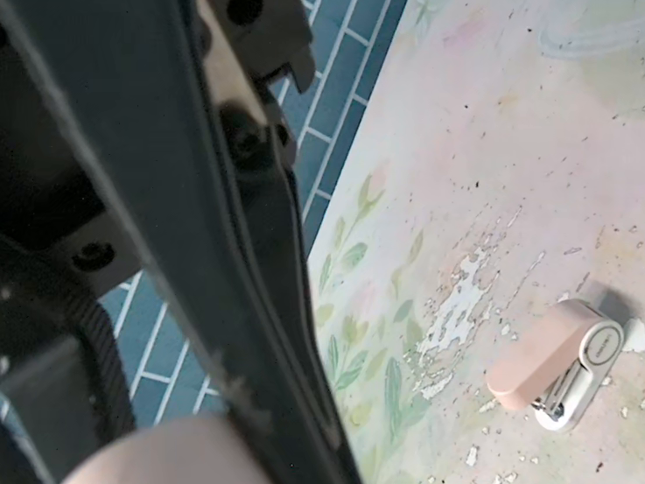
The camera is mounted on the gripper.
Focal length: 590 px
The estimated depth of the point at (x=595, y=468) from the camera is 11 in.
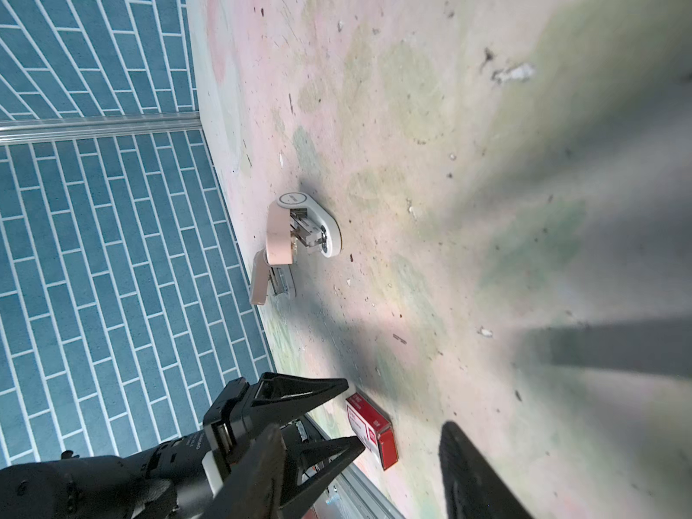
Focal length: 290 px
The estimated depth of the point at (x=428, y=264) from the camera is 5 in.
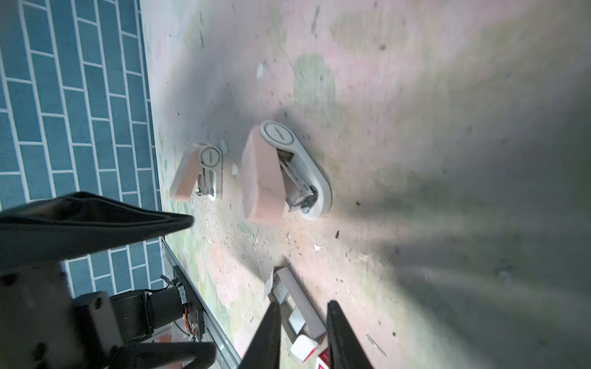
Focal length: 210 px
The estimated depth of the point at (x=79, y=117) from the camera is 21 in.
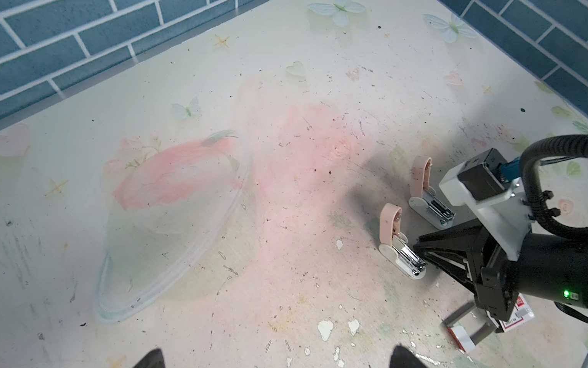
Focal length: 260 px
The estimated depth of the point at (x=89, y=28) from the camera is 14 in.
